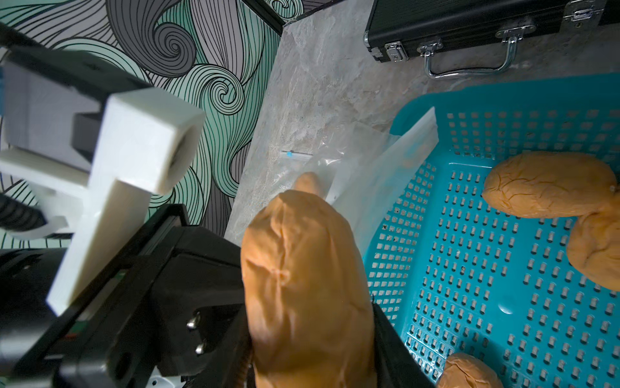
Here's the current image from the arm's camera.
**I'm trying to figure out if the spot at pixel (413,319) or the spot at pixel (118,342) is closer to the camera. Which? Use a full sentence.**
Of the spot at pixel (413,319) and the spot at pixel (118,342), the camera is closer to the spot at pixel (118,342).

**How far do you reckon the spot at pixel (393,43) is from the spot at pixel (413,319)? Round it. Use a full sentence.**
As the crow flies, the spot at pixel (393,43) to the spot at pixel (413,319) is 15 inches.

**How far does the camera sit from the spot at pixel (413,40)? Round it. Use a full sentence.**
Looking through the camera, the spot at pixel (413,40) is about 13 inches away.

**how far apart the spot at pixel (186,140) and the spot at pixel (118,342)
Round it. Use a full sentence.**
distance from the spot at pixel (186,140) to the spot at pixel (118,342) is roughly 3 inches

